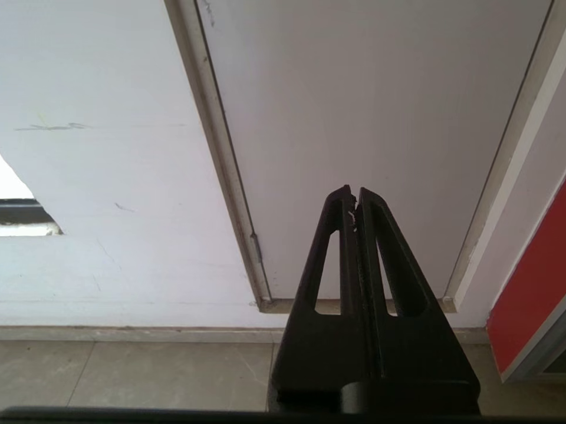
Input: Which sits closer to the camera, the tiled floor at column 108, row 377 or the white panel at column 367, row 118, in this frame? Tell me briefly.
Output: The white panel sits closer.
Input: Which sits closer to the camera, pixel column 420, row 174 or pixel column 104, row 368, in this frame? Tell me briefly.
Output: Pixel column 420, row 174 sits closer.
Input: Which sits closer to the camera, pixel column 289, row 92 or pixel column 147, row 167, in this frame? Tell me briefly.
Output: Pixel column 289, row 92 sits closer.
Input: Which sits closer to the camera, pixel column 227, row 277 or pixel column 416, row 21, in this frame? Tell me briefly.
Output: Pixel column 416, row 21 sits closer.
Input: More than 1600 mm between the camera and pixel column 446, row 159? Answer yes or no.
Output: No.
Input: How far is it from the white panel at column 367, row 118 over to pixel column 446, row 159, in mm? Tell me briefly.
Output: approx 183 mm
